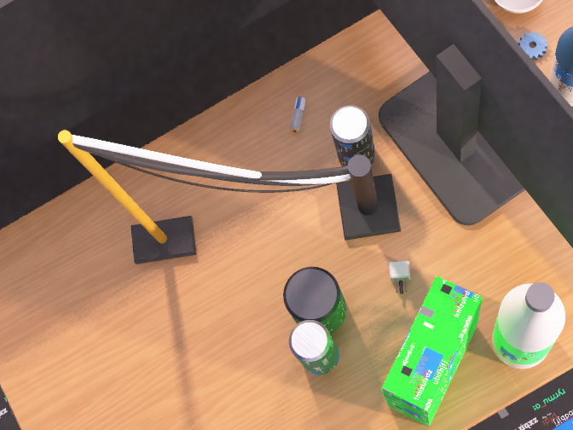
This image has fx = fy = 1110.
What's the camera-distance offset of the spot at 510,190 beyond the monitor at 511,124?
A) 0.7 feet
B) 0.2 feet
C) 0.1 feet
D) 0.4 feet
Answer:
A
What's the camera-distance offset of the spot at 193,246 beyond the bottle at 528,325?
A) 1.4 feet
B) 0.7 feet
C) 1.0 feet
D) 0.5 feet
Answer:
C
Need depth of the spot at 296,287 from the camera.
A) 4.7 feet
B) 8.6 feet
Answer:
A
